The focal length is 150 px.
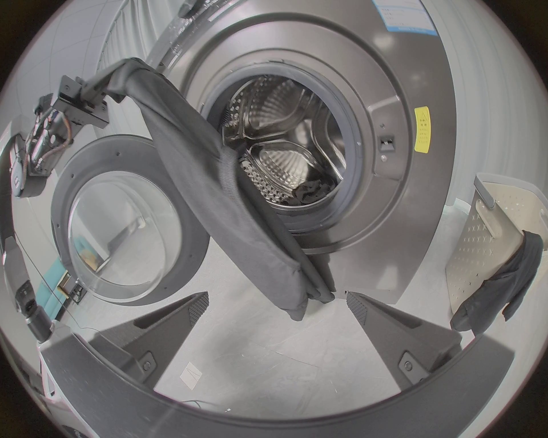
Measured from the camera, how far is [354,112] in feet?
0.483

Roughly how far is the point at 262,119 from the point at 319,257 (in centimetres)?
50.7

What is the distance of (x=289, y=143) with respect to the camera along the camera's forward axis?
1.604 feet

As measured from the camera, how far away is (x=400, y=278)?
0.268 m

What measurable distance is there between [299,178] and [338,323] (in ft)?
1.763

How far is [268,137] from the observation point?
51.3 centimetres

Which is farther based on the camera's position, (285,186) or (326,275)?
(285,186)

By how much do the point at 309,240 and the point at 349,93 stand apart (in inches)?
10.89

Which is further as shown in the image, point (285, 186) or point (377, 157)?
point (285, 186)

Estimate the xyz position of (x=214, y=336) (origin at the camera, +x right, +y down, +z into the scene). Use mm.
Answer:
(-228, 448, 448)

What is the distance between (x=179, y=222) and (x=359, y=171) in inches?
15.48

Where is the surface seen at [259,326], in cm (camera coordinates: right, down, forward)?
(-5.5, 37.8, 44.7)

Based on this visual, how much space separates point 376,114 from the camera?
13.6 cm

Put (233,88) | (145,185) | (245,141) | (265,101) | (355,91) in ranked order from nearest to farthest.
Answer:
(355,91)
(233,88)
(145,185)
(265,101)
(245,141)

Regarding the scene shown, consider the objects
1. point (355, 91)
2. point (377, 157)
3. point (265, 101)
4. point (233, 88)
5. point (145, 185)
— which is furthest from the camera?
point (265, 101)

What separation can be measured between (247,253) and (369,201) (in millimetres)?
205

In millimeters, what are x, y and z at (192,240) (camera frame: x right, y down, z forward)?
(-219, 59, 363)

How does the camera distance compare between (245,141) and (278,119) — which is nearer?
(278,119)

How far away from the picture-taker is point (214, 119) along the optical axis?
25.6cm

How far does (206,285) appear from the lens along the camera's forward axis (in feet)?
2.208

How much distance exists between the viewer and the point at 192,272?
1.262ft

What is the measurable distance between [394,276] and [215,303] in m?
0.660

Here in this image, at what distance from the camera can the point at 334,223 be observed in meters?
0.265
